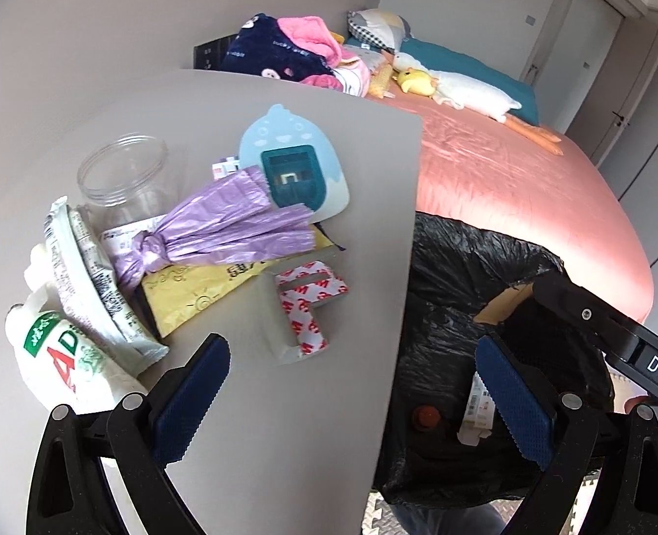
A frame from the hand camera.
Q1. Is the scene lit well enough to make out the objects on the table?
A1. Yes, the lighting is bright and even enough to see the tabletop objects clearly.

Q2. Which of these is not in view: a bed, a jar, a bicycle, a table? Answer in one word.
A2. Bicycle

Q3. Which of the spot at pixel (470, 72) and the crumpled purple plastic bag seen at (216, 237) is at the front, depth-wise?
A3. The crumpled purple plastic bag seen at (216, 237), it seems.

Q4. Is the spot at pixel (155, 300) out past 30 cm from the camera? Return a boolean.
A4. False

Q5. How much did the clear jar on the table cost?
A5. Can't tell from the photo.

